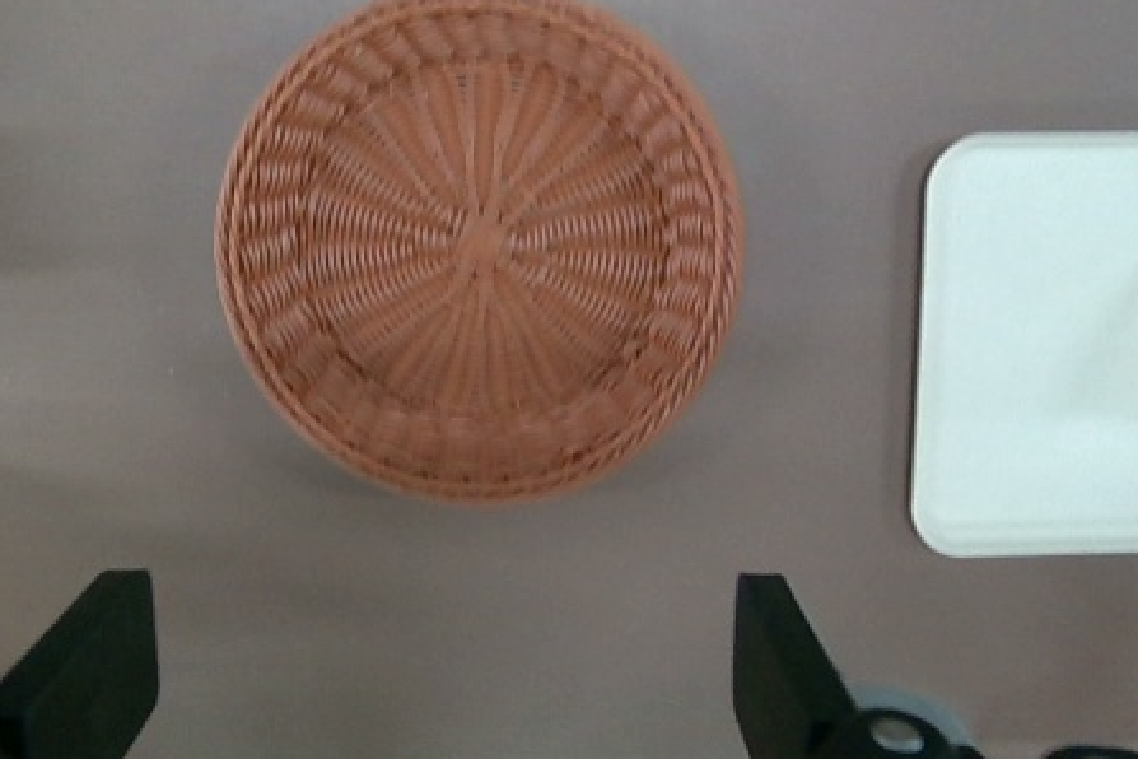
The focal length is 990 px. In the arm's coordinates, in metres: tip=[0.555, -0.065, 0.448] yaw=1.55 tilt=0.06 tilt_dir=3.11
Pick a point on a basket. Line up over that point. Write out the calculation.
Basket: pixel (477, 233)
Going straight down, the gripper lands at: (502, 278)
Offset right in the picture ≈ -0.015 m
Offset up in the picture ≈ 0.028 m
Picture right, in the arm's axes = (cos(yaw), sin(yaw)) = (cos(1.55), sin(1.55)) = (0.021, 1.000)
Picture up, in the arm's axes = (-sin(yaw), cos(yaw)) = (-1.000, 0.021)
Move = offset right × picture right + offset up × picture up = -0.015 × (0.021, 1.000) + 0.028 × (-1.000, 0.021) = (-0.028, -0.014) m
New position = tip + move = (0.555, -0.065) + (-0.028, -0.014) = (0.527, -0.079) m
Distance to move = √((-0.028)² + (-0.014)²) = 0.031 m
Lined up to begin with (within 0.02 m)? 0.031 ≥ 0.02, so no
